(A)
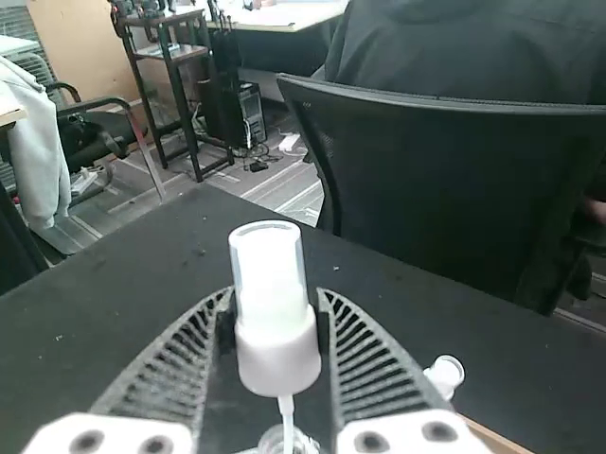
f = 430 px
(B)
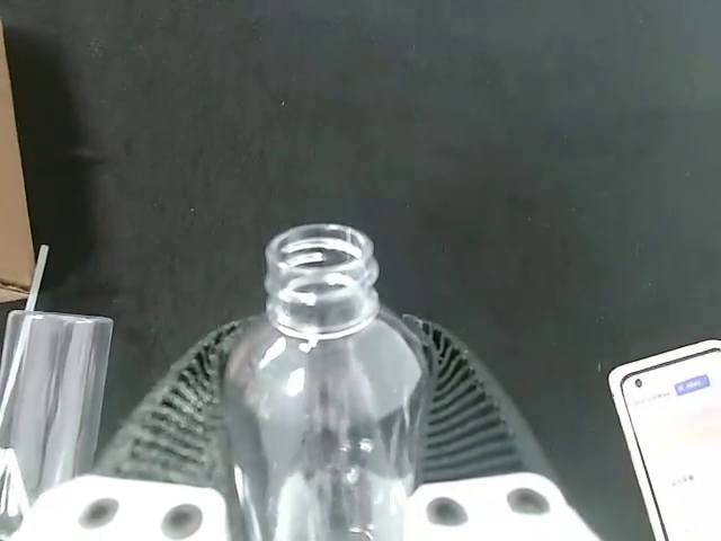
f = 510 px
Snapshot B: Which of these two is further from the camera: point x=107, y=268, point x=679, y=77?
Point x=679, y=77.
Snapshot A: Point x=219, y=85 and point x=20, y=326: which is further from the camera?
Point x=219, y=85.
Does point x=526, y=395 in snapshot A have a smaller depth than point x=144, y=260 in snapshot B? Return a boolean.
False
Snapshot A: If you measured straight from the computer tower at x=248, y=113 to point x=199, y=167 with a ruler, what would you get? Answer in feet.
About 1.3 ft.
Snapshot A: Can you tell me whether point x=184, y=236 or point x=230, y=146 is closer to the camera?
Point x=184, y=236.
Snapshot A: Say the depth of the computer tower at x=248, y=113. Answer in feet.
About 7.2 ft.
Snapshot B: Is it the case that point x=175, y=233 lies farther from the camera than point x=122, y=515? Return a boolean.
True
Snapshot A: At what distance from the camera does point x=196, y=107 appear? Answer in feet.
About 7.3 ft.
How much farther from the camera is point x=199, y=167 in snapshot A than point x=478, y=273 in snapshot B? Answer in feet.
5.8 ft.
